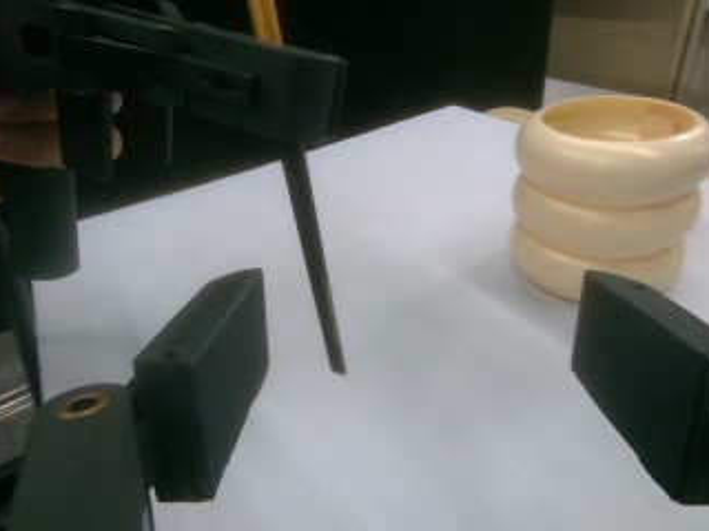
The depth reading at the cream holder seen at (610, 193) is 234 millimetres.
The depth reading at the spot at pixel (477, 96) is 1099 millimetres.
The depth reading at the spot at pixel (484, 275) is 316 millimetres.
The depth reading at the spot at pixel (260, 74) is 152 millimetres.
